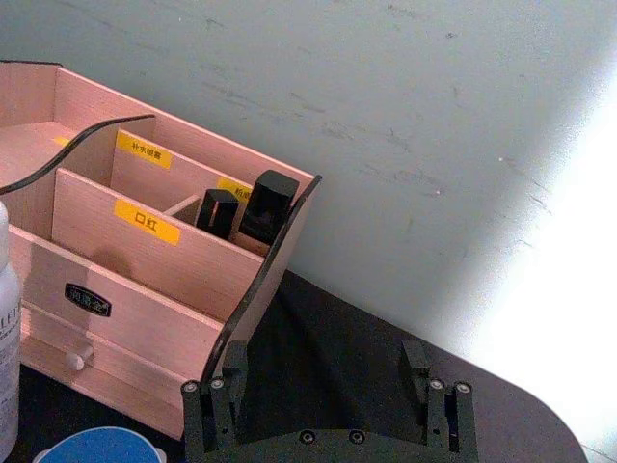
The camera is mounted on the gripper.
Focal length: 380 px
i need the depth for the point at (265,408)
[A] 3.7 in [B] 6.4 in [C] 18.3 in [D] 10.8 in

D

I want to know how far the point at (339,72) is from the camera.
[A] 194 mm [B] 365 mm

B

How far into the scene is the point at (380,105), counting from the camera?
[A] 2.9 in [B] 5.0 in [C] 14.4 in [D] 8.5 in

C

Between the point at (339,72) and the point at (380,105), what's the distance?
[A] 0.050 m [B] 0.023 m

A

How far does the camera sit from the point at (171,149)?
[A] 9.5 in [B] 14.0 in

B

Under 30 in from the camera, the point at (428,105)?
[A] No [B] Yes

B

